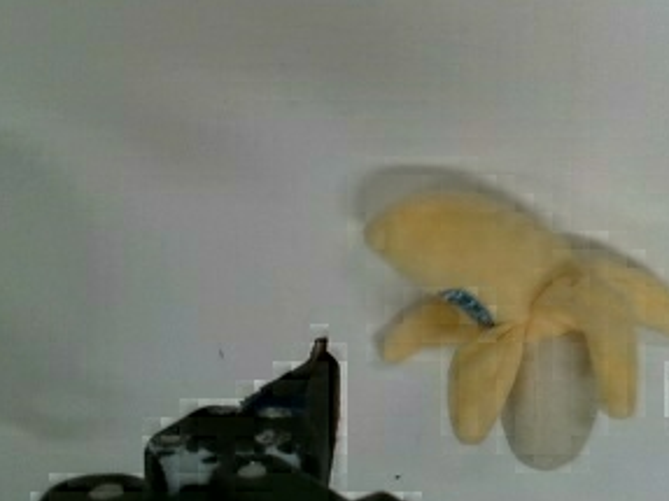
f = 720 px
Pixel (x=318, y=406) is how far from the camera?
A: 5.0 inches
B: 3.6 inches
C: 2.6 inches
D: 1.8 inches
A: 5.0 inches
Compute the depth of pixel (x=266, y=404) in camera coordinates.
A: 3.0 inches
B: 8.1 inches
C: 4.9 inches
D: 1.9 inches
C: 4.9 inches
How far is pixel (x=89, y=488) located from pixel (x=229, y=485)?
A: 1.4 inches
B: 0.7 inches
B: 0.7 inches
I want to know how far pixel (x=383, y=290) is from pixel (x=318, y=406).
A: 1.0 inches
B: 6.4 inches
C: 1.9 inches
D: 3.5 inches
B: 6.4 inches
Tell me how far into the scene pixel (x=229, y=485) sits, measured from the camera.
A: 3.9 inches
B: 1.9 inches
A: 3.9 inches
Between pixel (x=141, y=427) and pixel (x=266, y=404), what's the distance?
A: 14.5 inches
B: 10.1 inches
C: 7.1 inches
C: 7.1 inches
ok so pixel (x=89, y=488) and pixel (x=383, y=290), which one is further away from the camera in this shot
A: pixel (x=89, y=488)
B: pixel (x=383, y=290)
B: pixel (x=383, y=290)
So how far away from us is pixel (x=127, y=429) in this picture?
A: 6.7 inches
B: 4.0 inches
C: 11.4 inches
C: 11.4 inches
